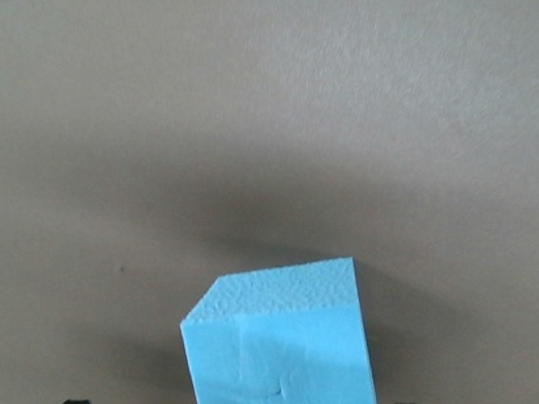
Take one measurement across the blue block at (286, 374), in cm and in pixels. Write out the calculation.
Physical span ≈ 5.4 cm
Opposite edges: (195, 388), (368, 363)
Apparent span = √((368 − 195)² + (388 − 363)²) = 175 px
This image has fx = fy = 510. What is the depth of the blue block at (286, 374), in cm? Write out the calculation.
Depth = focal length × physical span / apparent span = 510 × 5.4 / 175 = 15.7 cm
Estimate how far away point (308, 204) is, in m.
0.214
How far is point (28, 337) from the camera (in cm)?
24.0
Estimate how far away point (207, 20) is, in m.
0.204
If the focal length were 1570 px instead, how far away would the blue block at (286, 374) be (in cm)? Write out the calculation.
Depth = focal length × physical span / apparent span = 1570 × 5.4 / 175 = 48.4 cm
